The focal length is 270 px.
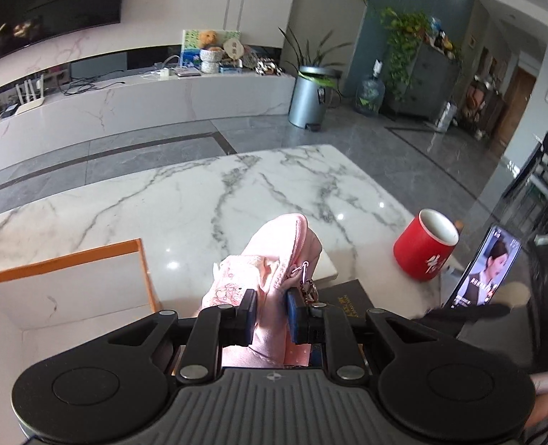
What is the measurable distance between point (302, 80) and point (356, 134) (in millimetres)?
608

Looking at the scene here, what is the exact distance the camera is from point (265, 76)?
5.271 feet

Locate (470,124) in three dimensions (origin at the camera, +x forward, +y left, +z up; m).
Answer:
(3.536, -3.462, 1.753)

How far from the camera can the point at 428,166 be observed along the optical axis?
5.957 ft

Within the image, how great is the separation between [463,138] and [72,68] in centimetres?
456.2

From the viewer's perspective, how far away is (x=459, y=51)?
2.256m

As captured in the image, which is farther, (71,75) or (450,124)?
(450,124)

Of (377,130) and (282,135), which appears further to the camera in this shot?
(377,130)

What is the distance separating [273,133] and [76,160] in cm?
118.6

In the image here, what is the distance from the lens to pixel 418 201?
1.389 meters

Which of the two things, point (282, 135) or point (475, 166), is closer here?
point (282, 135)

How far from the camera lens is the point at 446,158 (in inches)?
83.09

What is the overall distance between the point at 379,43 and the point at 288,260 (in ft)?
9.041

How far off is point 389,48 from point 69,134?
277.7 centimetres

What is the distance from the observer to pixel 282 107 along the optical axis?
1852 millimetres

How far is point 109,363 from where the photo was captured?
0.177 ft

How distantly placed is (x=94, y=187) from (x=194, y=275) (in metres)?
0.281

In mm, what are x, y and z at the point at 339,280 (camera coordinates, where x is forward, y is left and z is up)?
(368, -94, -82)

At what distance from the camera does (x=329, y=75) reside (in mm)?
1574

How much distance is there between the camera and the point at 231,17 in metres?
1.386

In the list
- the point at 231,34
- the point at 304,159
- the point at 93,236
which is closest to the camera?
the point at 93,236

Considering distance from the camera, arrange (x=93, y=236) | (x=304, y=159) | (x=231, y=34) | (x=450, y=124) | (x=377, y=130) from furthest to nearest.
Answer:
(x=450, y=124), (x=377, y=130), (x=231, y=34), (x=304, y=159), (x=93, y=236)

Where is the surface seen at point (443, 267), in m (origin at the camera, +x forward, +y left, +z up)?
(0.411, -0.308, -0.080)
